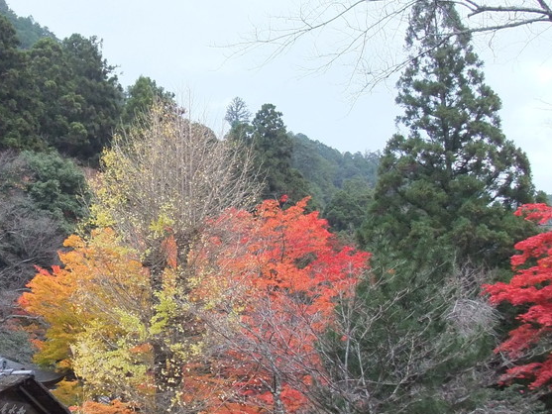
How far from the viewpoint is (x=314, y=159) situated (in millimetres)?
46881

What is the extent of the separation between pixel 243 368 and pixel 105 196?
476cm

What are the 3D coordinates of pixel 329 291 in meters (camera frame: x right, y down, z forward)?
(0.91, 1.51, 12.54)

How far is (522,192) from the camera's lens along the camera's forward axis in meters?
21.8

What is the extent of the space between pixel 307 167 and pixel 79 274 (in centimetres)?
3158

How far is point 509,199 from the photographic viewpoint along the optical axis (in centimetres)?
2189

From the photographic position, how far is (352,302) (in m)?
10.1

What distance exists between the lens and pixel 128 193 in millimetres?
14547

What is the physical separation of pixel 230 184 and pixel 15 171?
40.6 feet

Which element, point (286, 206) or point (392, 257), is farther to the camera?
point (286, 206)

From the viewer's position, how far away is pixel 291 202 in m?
27.7

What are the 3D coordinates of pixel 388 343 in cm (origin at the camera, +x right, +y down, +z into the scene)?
(150, 187, 978)

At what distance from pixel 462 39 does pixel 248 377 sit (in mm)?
9065

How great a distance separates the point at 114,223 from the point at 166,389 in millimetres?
3731

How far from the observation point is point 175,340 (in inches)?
508

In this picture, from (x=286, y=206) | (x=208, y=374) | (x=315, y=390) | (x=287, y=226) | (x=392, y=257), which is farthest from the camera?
(x=286, y=206)

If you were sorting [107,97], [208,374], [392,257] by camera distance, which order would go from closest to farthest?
1. [392,257]
2. [208,374]
3. [107,97]

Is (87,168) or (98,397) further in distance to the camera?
(87,168)

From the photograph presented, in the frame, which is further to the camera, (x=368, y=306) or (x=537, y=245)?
(x=537, y=245)

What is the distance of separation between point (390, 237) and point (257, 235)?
258 inches

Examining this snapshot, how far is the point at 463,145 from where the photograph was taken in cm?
2245

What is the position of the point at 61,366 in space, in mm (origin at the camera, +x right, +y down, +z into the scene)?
(-5065, 3800, 15784)

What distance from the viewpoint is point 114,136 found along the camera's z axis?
17351mm
